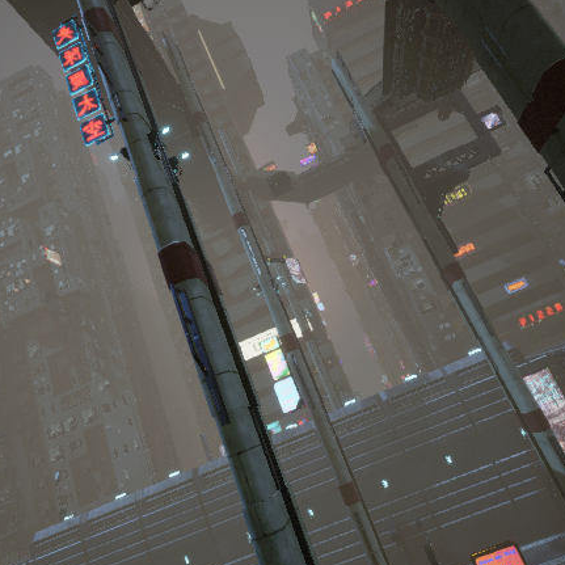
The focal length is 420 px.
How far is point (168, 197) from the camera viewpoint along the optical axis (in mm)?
11564

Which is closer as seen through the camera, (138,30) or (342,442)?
(138,30)

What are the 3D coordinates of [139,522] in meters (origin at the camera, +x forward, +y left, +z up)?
(36.71, 12.85, -21.60)

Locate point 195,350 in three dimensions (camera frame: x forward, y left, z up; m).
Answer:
(10.07, 2.09, -1.66)

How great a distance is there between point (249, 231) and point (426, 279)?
91.4 feet

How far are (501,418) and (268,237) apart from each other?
27123mm

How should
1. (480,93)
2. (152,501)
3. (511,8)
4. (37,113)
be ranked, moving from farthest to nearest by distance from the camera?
(37,113)
(480,93)
(152,501)
(511,8)

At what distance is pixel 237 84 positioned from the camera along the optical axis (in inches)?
2639

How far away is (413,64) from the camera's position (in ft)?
77.3

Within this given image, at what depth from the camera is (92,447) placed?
5553 cm

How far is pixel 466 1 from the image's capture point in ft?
41.6

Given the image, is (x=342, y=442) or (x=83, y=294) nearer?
(x=342, y=442)

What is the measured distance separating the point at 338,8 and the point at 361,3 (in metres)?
3.02

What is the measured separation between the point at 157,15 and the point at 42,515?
2978 inches

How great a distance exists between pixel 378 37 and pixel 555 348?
45.1 m

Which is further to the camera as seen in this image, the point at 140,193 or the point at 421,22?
the point at 421,22

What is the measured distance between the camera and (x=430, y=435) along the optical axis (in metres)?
33.9

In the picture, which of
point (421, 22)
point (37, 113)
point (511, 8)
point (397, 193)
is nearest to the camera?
point (511, 8)

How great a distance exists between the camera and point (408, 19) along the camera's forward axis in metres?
20.7

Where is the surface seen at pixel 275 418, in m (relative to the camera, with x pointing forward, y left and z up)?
(49.39, 0.79, -16.32)

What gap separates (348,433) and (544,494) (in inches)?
598

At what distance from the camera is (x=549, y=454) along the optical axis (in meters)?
21.3

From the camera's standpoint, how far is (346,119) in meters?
57.9
